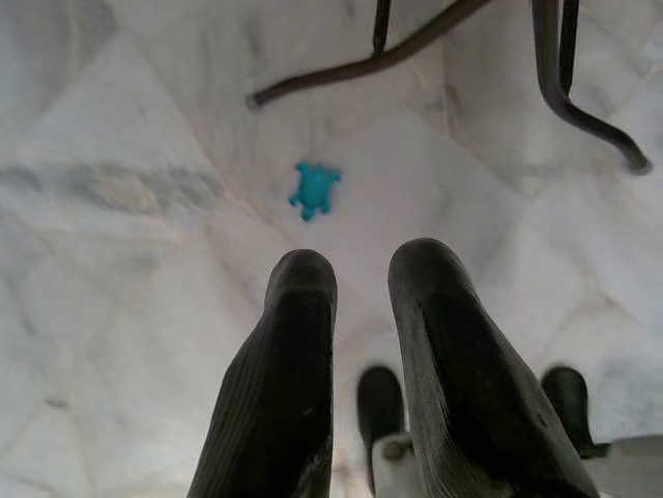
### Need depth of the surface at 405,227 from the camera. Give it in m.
0.653 m

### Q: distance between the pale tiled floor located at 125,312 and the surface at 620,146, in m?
0.762 m

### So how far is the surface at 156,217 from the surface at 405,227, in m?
0.388 m

